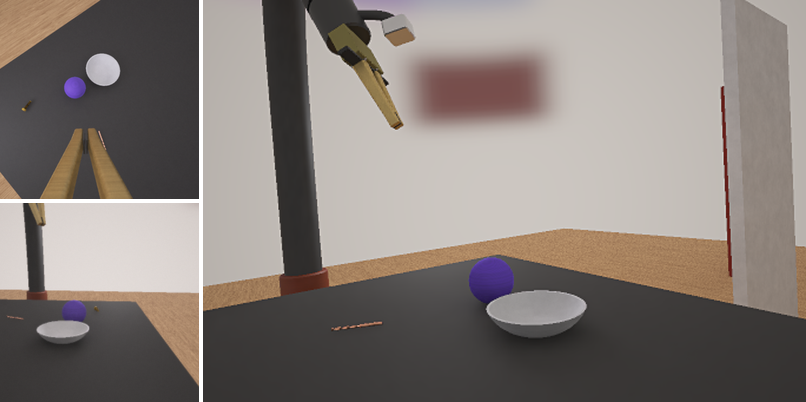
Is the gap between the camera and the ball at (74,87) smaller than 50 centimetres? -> Yes.
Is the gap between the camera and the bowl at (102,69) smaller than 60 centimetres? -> Yes.
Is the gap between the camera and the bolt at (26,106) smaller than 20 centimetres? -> No.
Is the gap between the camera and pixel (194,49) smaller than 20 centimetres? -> No.
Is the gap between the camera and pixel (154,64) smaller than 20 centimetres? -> No.
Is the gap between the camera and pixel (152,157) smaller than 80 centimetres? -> Yes.
